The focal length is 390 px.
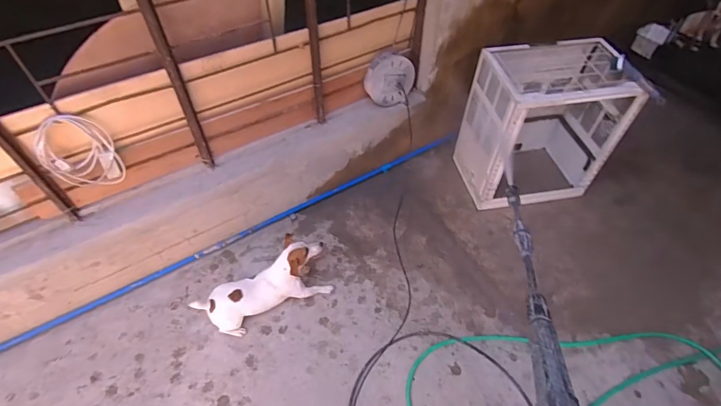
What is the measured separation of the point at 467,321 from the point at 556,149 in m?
1.11

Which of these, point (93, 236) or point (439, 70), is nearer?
point (93, 236)

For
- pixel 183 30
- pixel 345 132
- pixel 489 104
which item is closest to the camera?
pixel 183 30

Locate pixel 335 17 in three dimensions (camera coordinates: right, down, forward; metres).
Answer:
(-0.094, -0.700, 1.484)

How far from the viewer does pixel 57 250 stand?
1481mm

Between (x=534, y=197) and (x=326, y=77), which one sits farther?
(x=534, y=197)

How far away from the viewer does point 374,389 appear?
1.45 metres

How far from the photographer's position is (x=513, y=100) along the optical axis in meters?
1.49

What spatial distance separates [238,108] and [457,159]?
3.841ft

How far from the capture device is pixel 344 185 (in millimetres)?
2031

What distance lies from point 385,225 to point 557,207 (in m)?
0.89

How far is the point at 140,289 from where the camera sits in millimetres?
1724

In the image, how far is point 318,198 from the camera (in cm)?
200.8

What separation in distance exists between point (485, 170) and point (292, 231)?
959 mm

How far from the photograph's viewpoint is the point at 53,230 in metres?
1.45

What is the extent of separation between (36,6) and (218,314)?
3.672 ft

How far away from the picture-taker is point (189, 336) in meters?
1.58

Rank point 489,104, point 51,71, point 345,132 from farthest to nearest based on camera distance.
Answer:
1. point 345,132
2. point 489,104
3. point 51,71

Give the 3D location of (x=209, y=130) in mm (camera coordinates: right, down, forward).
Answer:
(-587, -282, 1525)

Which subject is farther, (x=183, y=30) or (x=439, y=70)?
(x=439, y=70)

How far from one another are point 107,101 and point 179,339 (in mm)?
932

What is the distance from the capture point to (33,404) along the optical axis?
55.90 inches

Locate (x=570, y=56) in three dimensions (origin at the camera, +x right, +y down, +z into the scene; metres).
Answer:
(0.932, -0.651, 1.741)
